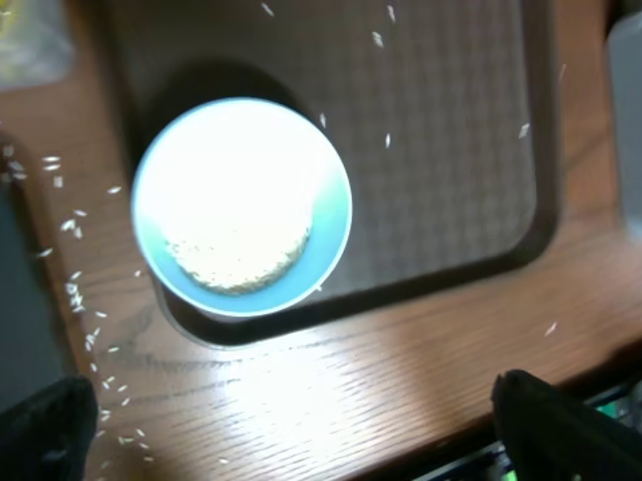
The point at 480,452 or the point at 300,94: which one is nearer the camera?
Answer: point at 300,94
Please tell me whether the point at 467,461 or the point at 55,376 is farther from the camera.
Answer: point at 467,461
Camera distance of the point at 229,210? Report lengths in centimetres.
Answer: 26.6
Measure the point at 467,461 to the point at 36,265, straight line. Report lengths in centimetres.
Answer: 35.3
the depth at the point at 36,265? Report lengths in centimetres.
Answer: 25.3
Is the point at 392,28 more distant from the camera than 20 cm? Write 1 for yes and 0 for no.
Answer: 1
